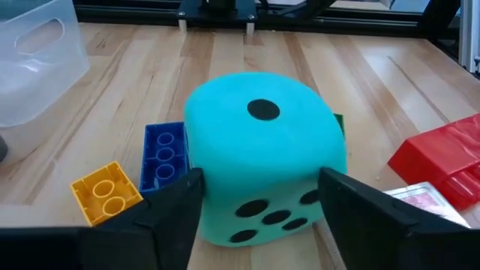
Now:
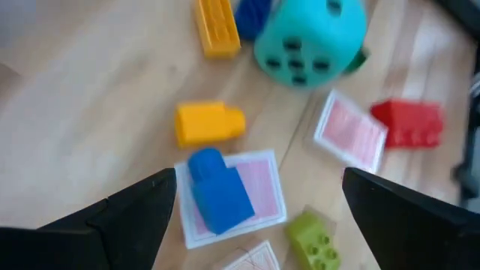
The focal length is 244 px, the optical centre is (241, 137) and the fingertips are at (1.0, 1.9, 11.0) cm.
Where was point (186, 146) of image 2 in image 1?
out of view
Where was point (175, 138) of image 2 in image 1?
out of view
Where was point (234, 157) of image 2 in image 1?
out of view
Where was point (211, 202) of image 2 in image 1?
out of view
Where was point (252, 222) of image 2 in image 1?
out of view
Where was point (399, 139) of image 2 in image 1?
[468, 185]
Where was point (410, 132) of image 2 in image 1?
[471, 164]
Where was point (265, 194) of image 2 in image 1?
out of view
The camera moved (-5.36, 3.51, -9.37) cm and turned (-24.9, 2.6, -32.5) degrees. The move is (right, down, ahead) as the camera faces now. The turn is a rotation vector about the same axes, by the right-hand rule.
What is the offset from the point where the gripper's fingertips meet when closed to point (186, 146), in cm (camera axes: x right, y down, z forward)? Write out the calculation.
Same point in image 1: out of view, so can't triangulate
Depth ≈ 20.0 cm
Right of the camera = (x - centre x) × depth / focal length = (186 - 241) × 20.0 / 244 = -4.5 cm
Down from the camera = (y - centre y) × depth / focal length = (146 - 137) × 20.0 / 244 = 0.7 cm
From the fingertips = (right, down, depth) - fingertips = (-4.5, 0.7, 20.0) - (1.0, 1.9, 11.0) = (-5.5, -1.2, 9.0) cm
Is that point where the fingertips would close? no
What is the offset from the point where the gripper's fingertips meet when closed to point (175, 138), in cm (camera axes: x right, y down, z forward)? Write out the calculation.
Same point in image 1: out of view, so can't triangulate
Depth ≈ 21.0 cm
Right of the camera = (x - centre x) × depth / focal length = (175 - 241) × 21.0 / 244 = -5.7 cm
Down from the camera = (y - centre y) × depth / focal length = (138 - 137) × 21.0 / 244 = 0.1 cm
From the fingertips = (right, down, depth) - fingertips = (-5.7, 0.1, 21.0) - (1.0, 1.9, 11.0) = (-6.7, -1.8, 10.0) cm
Is that point where the fingertips would close? no
